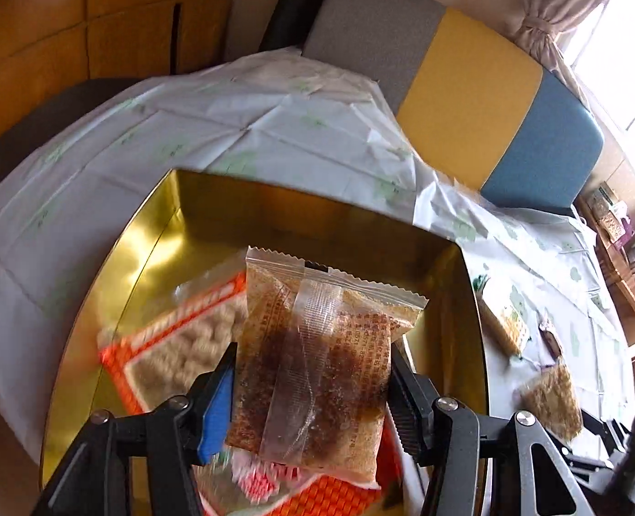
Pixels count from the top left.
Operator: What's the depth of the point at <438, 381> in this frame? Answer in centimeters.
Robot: 20.9 cm
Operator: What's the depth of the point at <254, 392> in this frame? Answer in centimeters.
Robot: 9.0 cm
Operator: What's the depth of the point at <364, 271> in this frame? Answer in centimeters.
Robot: 25.6 cm
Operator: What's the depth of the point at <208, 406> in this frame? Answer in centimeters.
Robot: 6.8 cm
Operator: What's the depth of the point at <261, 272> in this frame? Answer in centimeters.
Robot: 11.4 cm
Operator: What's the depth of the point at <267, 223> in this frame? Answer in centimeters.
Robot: 25.5 cm
